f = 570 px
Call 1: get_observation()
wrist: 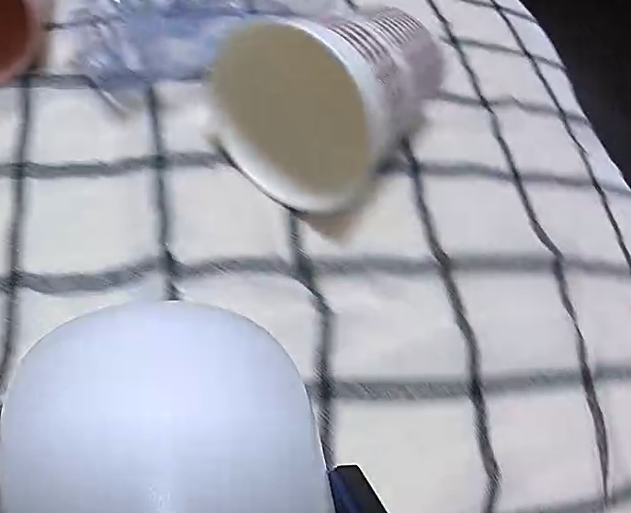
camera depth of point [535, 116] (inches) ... 12
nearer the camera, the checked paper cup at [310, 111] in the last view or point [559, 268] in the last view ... checked paper cup at [310, 111] in the last view
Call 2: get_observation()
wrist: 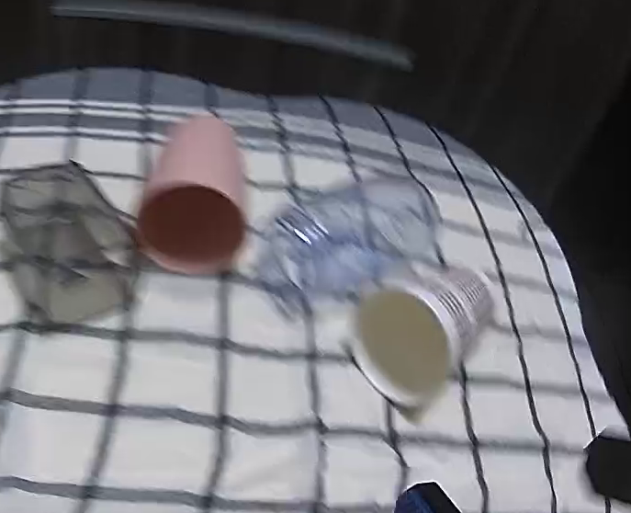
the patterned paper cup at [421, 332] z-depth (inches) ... 12
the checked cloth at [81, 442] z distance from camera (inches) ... 10
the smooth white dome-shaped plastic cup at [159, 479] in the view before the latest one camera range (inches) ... 3
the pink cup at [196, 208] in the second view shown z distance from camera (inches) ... 14
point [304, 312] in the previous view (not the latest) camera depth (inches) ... 8
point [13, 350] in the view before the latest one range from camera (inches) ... 6
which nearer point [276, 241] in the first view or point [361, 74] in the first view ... point [361, 74] in the first view
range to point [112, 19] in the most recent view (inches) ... 31
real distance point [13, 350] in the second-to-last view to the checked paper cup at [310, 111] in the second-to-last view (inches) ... 5
